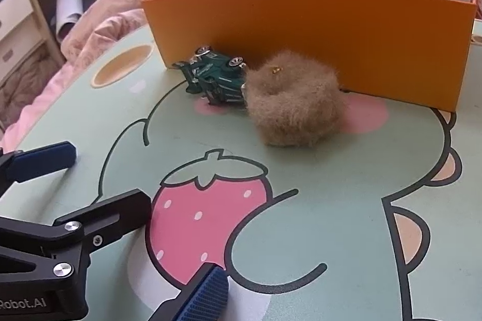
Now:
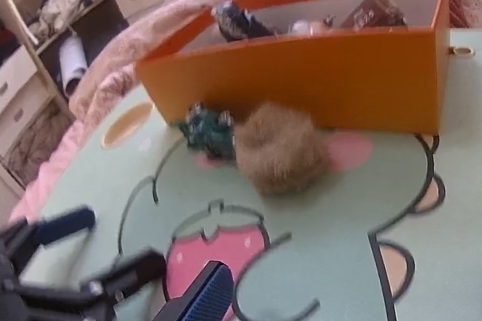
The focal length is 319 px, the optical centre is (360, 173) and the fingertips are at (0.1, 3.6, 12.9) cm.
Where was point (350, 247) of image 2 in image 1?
[362, 210]
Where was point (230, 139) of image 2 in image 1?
[241, 85]
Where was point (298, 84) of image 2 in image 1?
[321, 37]
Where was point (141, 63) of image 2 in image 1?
out of view
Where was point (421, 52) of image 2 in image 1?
[458, 23]
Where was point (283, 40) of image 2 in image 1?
out of view
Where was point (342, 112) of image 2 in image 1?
[360, 75]
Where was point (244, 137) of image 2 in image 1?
[258, 82]
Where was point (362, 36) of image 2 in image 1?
out of view
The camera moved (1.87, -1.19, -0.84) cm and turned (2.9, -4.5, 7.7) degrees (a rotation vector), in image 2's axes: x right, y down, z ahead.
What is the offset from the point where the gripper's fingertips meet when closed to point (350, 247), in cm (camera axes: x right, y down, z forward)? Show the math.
Same point in image 1: (362, 210)
Lens distortion: small
With the camera's turn undone = (362, 210) rotated by (-2.9, 4.5, -7.7) degrees = (393, 224)
Disparity in x = 393 - 350 = 43 px
Pixels from centre = 393 - 360 = 33 px
Depth = (focal length * move right - pixels from centre * move ahead) / disparity = (319 * 1.87 - 33 * (-0.84)) / 43 = (596.53 - (-27.72)) / 43 = 624.25 / 43 = 14.5 cm
Right of the camera = (x - centre x) * depth / focal length = (350 - 360) * 14.5 / 319 = -0.5 cm
Down from the camera = (y - centre y) * depth / focal length = (247 - 173) * 14.5 / 319 = 3.4 cm
Offset = (right, down, depth) - fingertips = (-0.5, 3.4, 14.5) - (0.1, 3.6, 12.9) = (-0.6, -0.2, 1.6) cm
If I closed now, would that point be between the fingertips? no
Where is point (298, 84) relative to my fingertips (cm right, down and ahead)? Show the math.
Same point in image 1: (321, 37)
Lens distortion: significant, but it mostly cancels in the depth
With the camera's turn undone = (321, 37) rotated by (-2.9, 4.5, -7.7) degrees = (330, 61)
Disparity in x = 330 - 298 = 32 px
Pixels from centre = 330 - 360 = -30 px
Depth = (focal length * move right - pixels from centre * move ahead) / disparity = (319 * 1.87 - (-30) * (-0.84)) / 32 = (596.53 - 25.2) / 32 = 571.33 / 32 = 17.9 cm
Right of the camera ≈ -3.6 cm
Down from the camera ≈ -5.2 cm
Offset = (right, down, depth) - fingertips = (-3.6, -5.2, 17.9) - (0.1, 3.6, 12.9) = (-3.7, -8.8, 5.0) cm
If I closed now, would that point be between the fingertips? no
